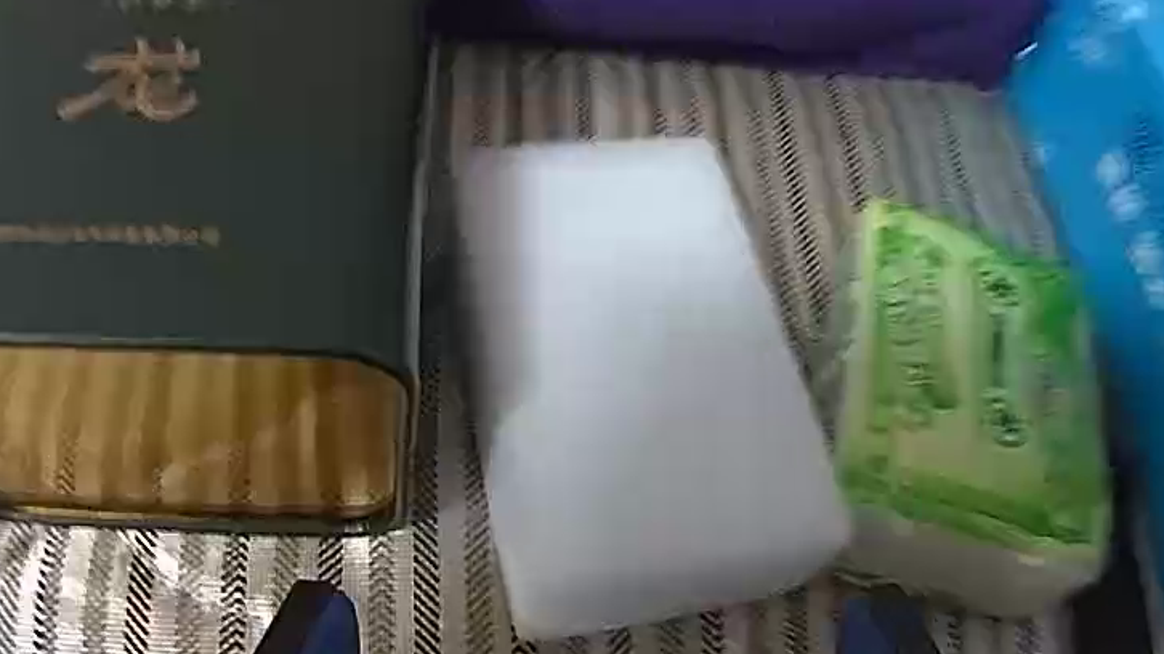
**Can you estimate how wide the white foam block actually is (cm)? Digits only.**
5

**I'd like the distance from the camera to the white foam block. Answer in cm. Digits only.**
14

